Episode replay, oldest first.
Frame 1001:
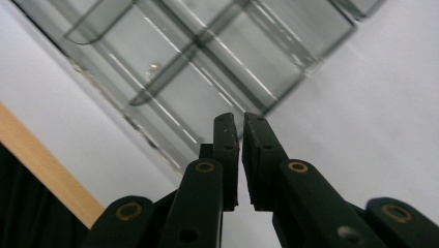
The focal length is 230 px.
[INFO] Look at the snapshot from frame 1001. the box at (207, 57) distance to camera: 16.4 centimeters.
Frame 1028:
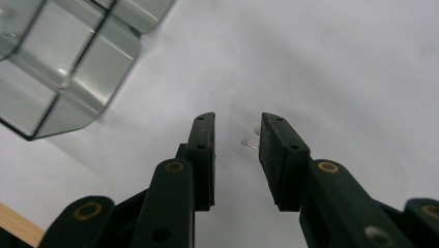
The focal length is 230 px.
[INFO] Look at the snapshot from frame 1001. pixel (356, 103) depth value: 16.2 centimeters.
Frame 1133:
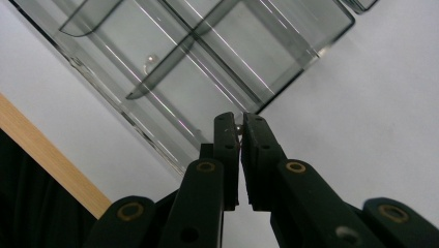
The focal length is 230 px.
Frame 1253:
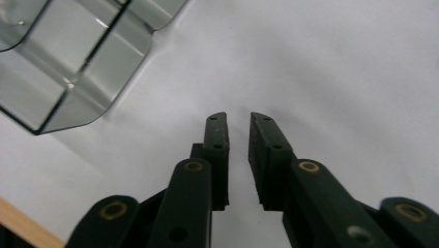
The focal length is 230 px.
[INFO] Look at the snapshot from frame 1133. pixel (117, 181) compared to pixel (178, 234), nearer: Pixel (178, 234).
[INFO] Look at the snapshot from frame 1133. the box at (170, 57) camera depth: 16.1 centimeters.
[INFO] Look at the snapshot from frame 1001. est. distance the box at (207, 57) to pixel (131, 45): 5.6 centimeters.
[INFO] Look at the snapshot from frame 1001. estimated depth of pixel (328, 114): 16.3 centimeters.
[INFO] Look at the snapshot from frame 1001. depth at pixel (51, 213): 22.8 centimeters.
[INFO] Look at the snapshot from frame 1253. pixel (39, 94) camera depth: 13.0 centimeters.
